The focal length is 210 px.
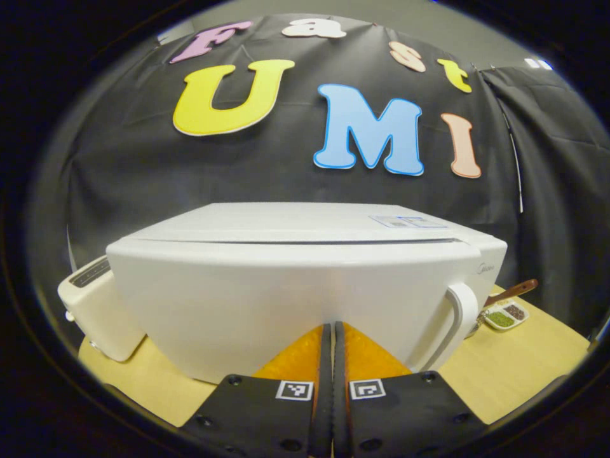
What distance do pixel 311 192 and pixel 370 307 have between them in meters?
0.424

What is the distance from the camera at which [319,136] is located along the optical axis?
0.483 meters

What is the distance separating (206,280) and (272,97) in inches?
21.08

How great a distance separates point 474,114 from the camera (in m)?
0.524

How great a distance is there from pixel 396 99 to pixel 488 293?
666mm

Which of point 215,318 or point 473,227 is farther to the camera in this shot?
point 473,227

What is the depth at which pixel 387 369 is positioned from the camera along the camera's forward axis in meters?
0.073

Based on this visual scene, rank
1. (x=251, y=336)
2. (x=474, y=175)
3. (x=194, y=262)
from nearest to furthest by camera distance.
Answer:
(x=194, y=262) < (x=251, y=336) < (x=474, y=175)

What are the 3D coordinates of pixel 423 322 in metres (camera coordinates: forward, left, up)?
(0.148, -0.108, -0.101)

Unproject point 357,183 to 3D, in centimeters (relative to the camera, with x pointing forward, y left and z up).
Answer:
(53.2, -14.1, 14.3)

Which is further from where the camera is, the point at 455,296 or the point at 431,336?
the point at 431,336

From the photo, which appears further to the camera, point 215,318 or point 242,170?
point 242,170

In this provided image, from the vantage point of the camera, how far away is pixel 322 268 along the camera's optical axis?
126 mm

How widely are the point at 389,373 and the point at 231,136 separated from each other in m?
0.562

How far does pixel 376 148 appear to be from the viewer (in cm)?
51.1

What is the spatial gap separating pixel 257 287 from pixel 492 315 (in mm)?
556

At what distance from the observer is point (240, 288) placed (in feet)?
0.425

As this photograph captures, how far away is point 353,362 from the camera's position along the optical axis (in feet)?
0.275

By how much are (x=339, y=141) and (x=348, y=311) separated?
19.42 inches

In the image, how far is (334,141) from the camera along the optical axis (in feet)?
1.614

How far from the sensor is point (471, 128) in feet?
1.753

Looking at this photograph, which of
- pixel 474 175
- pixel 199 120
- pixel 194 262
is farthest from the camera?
pixel 474 175

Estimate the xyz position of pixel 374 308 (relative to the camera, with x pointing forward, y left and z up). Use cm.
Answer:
(13.8, -5.2, -7.0)
